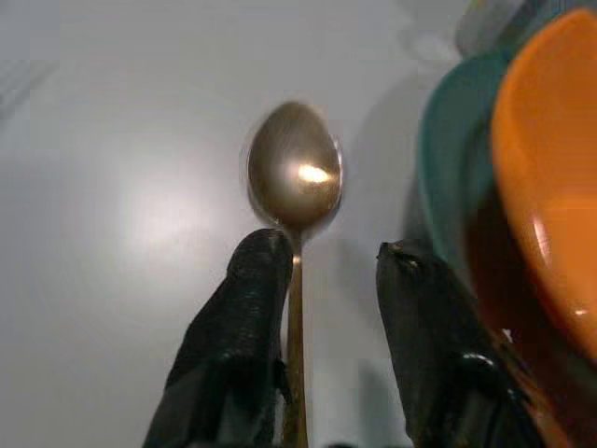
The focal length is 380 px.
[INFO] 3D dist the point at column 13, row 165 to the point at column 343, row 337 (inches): 5
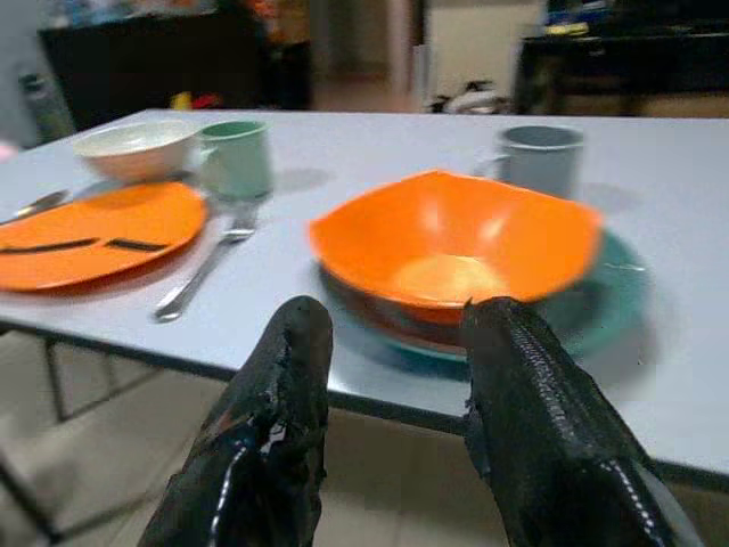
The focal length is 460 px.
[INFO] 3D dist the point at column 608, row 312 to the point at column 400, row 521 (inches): 29
